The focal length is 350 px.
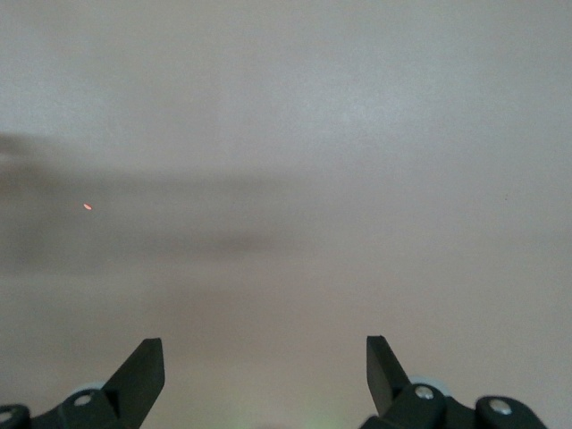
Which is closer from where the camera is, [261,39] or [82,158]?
[261,39]

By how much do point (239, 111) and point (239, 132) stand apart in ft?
0.11

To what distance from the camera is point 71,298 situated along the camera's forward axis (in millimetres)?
620

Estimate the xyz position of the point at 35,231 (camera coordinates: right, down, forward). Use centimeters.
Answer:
(-44.0, 2.6, 59.5)

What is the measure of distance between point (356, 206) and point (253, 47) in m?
0.29

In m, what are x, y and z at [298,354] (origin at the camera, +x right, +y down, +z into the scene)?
(0.018, 0.253, 0.631)

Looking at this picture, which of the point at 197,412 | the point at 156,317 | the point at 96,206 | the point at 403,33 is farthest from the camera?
the point at 197,412

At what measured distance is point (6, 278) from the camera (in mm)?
614

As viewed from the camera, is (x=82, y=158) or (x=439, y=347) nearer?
(x=82, y=158)

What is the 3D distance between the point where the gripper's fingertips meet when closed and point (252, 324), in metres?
0.48

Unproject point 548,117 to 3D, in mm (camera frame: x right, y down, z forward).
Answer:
(405, -153, 534)

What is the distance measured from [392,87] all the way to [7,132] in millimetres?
625

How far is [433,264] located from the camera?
58.9 centimetres

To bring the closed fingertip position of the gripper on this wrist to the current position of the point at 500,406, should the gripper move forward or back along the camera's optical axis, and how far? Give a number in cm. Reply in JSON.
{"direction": "back", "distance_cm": 6.9}

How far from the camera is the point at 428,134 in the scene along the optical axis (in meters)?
0.55

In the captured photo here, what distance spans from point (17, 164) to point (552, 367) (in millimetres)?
1002

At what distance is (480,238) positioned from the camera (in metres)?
0.58

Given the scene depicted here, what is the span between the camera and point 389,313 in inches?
24.02

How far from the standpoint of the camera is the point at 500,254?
0.58 meters

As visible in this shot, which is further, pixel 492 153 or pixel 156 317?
pixel 156 317

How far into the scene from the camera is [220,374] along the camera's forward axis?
0.64 metres

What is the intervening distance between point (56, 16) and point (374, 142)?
52.6 centimetres

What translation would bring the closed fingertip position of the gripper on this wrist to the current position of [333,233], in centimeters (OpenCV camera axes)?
(8.7, -3.0, 41.9)

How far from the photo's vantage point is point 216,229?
587mm

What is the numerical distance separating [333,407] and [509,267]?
408 mm

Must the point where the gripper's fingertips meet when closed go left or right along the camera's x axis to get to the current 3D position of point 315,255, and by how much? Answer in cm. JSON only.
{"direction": "right", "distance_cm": 5.6}

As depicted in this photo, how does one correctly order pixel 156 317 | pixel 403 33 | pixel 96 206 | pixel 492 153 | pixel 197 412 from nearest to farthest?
pixel 403 33 < pixel 492 153 < pixel 96 206 < pixel 156 317 < pixel 197 412
